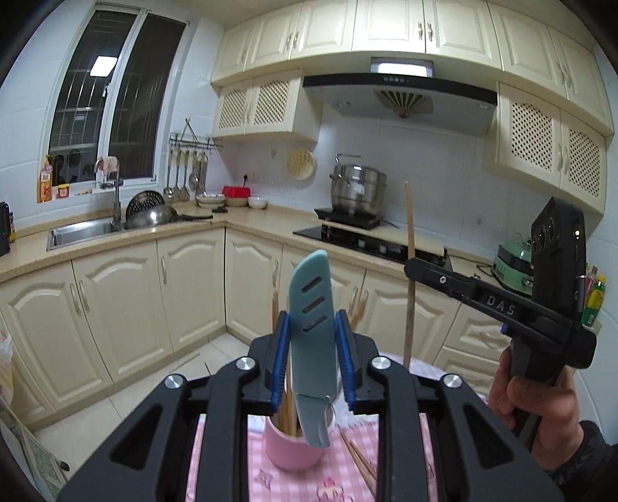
(1) As seen in the photo, which lies farther from the camera: pixel [364, 350] or pixel [137, 303]?
Solution: Pixel [137, 303].
(2) Camera distance of pixel [393, 333]?
Solution: 0.92 m.
(3) What's the spatial distance between pixel [137, 303] and pixel [341, 241]?
Solution: 1.01 m.
(4) Camera-to-pixel [151, 197] range?
Solution: 1.10 m.
(5) Measured from the camera, is pixel [308, 396] farther than pixel [341, 241]?
Solution: No.
(6) Where along the depth axis is pixel [369, 335], counting from the camera?
Solution: 0.98 m.
(7) distance from pixel [151, 197] to pixel [393, 333]?
Solution: 1.42 m.
